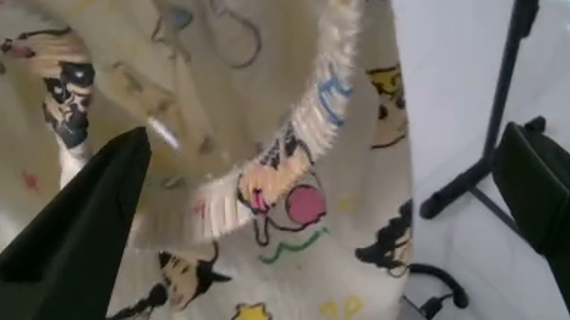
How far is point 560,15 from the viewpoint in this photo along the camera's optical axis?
4.370 feet

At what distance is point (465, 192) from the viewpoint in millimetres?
1131

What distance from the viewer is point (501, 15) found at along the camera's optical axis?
1379 millimetres

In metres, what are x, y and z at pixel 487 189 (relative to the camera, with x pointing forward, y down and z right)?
(1.124, 0.072, 0.492)

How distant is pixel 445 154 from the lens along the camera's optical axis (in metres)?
1.21

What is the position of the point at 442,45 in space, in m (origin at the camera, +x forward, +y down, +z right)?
(1.381, -0.345, 0.473)

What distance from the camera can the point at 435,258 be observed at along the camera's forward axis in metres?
1.08

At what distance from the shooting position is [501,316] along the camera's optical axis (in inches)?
38.71

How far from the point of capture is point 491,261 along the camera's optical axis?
104.3 centimetres

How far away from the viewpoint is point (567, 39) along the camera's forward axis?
1.29 m

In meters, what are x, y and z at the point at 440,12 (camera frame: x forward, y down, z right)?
(1.445, -0.466, 0.491)

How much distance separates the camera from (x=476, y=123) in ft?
4.03
